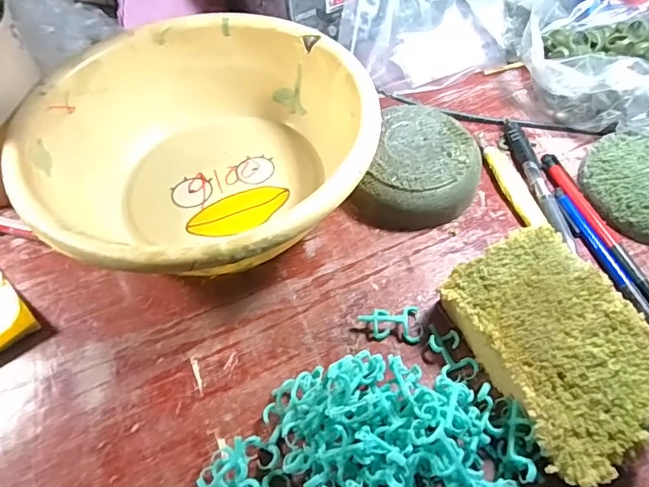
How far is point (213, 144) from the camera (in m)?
0.313
